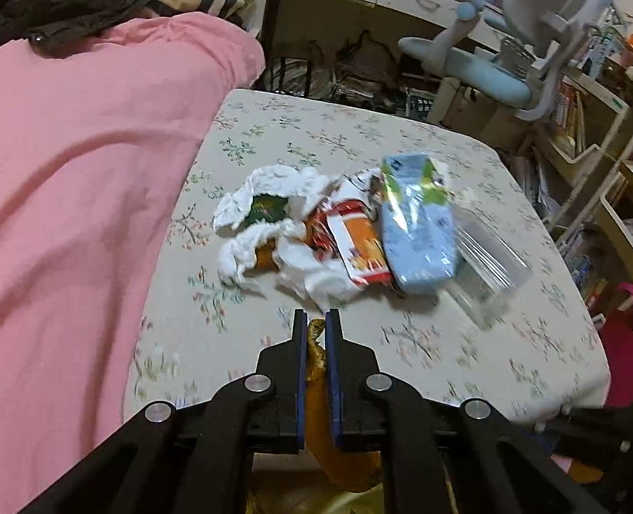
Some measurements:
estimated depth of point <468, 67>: 64.9 centimetres
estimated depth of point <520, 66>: 63.3 centimetres
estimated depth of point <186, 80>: 39.4 centimetres
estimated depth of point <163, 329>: 20.2 centimetres
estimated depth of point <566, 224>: 81.6 centimetres
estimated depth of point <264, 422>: 6.8 centimetres
